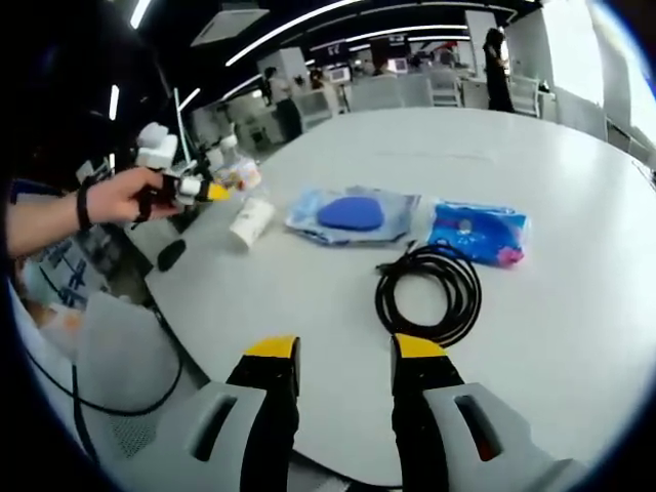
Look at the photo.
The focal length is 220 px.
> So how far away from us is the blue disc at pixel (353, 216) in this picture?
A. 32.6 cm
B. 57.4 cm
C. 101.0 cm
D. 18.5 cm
A
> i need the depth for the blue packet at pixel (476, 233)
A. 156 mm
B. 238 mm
B
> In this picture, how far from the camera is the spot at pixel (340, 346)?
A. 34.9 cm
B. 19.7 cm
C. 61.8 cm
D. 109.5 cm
B
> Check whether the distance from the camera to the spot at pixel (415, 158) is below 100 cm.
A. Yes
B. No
A
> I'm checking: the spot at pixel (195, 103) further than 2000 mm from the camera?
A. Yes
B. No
A
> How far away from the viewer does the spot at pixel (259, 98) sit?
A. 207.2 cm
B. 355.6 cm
B
